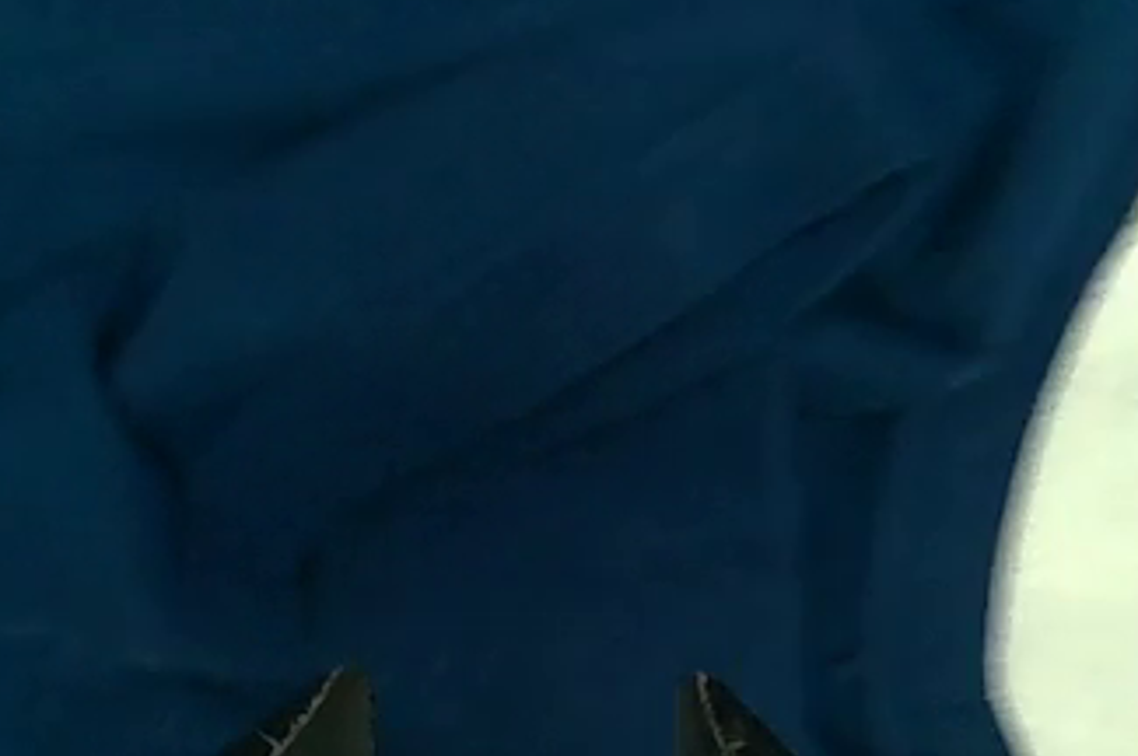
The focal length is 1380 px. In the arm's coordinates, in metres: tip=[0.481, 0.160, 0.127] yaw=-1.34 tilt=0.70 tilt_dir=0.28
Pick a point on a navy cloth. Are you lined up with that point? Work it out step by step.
Navy cloth: at (460, 197)
Spot straight below the gripper: (561, 541)
Offset right in the picture ≈ -0.016 m
Offset up in the picture ≈ 0.058 m
Picture right, in the arm's axes = (cos(yaw), sin(yaw)) = (cos(-1.34), sin(-1.34)) = (0.229, -0.973)
Picture up, in the arm's axes = (-sin(yaw), cos(yaw)) = (0.973, 0.229)
Move = offset right · picture right + offset up · picture up = -0.016 · (0.229, -0.973) + 0.058 · (0.973, 0.229) = (0.053, 0.029) m
New position = tip + move = (0.481, 0.160) + (0.053, 0.029) = (0.534, 0.189) m
Length of the move = √(0.053² + 0.029²) = 0.060 m
Lined up (within 0.02 m)? 0.060 ≥ 0.02, so no
